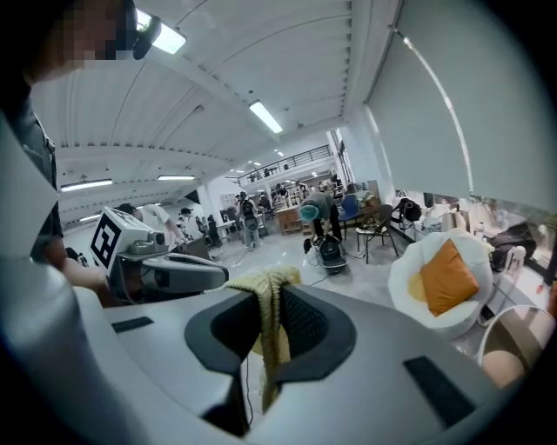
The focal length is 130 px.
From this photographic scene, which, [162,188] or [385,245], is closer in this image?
[385,245]

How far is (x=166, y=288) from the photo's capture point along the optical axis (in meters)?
0.114

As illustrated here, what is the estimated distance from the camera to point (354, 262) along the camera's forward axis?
1611 millimetres

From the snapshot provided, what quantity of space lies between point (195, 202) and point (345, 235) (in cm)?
539.4

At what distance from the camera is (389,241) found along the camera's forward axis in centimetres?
171.5

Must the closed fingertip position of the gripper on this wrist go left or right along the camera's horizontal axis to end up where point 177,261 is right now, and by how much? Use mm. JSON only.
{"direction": "left", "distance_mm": 134}

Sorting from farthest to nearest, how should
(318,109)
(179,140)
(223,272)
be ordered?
(318,109) → (179,140) → (223,272)

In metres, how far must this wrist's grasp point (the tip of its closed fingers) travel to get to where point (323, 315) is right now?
0.057

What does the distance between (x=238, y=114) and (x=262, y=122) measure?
505mm

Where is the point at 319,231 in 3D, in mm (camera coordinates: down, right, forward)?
(215, 721, 2125)

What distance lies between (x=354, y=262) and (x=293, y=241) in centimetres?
168.8

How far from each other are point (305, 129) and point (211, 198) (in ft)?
12.860

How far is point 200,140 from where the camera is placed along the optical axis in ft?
8.127

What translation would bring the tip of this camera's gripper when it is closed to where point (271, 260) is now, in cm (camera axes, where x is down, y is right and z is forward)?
(75.4, -9.6, 237.6)

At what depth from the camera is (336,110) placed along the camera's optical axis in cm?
256.9

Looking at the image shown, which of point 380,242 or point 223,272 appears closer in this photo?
point 223,272

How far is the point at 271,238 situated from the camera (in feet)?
12.752

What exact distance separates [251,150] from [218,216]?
2.670 m

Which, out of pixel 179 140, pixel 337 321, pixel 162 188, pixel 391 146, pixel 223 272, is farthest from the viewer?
pixel 162 188

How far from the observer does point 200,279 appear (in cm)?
13.1

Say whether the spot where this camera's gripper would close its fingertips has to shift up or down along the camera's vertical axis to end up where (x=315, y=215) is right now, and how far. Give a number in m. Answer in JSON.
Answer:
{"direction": "up", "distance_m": 0.100}

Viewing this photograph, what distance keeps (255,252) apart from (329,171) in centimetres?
363.6

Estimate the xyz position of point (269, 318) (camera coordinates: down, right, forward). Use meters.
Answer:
(0.081, -0.006, 0.091)

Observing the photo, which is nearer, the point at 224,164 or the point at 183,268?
the point at 183,268

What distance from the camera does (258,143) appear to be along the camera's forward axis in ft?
11.890

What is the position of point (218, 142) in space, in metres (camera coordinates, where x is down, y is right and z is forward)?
(-1.893, -1.433, 2.880)

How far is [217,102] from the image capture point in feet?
5.173
